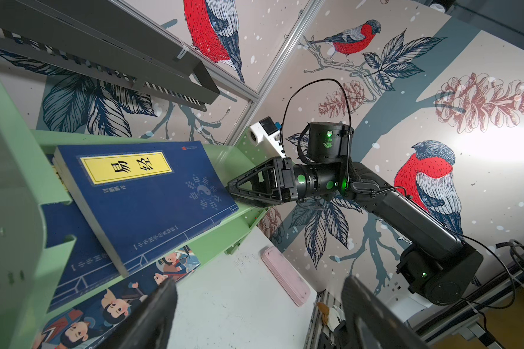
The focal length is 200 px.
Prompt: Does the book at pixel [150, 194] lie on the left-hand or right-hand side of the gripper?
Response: Left.

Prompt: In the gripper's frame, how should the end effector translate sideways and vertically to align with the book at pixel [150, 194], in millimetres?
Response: 117 millimetres to the left, 33 millimetres down.

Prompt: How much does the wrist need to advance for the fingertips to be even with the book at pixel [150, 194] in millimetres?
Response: 126 millimetres.

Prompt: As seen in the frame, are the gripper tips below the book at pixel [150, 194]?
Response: Yes.

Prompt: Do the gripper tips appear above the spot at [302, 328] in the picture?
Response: Yes.

